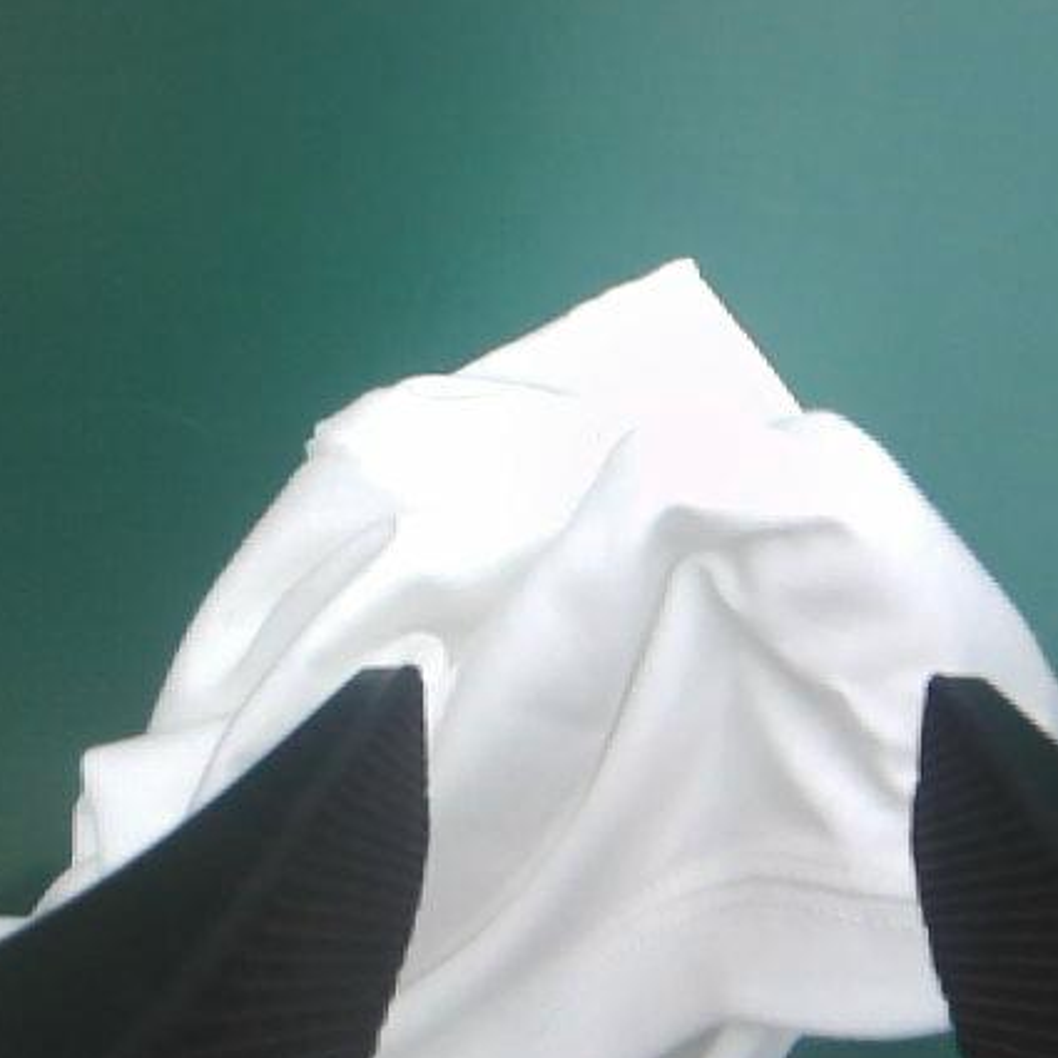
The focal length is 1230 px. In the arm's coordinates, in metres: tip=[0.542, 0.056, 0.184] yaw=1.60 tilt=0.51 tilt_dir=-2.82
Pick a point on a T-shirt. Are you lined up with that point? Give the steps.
T-shirt: pixel (638, 566)
Where the gripper would land: (725, 706)
Gap right in the picture ≈ -0.010 m
Gap up in the picture ≈ 0.019 m
Picture right, in the arm's axes = (cos(yaw), sin(yaw)) = (cos(1.60), sin(1.60)) = (-0.029, 1.000)
Picture up, in the arm's axes = (-sin(yaw), cos(yaw)) = (-1.000, -0.029)
Move = gap right × picture right + gap up × picture up = -0.010 × (-0.029, 1.000) + 0.019 × (-1.000, -0.029) = (-0.019, -0.011) m
Goal = tip + move = (0.542, 0.056) + (-0.019, -0.011) = (0.523, 0.045) m
Distance to move = √((-0.019)² + (-0.011)²) = 0.022 m
Lined up (within 0.02 m)? 0.022 ≥ 0.02, so no
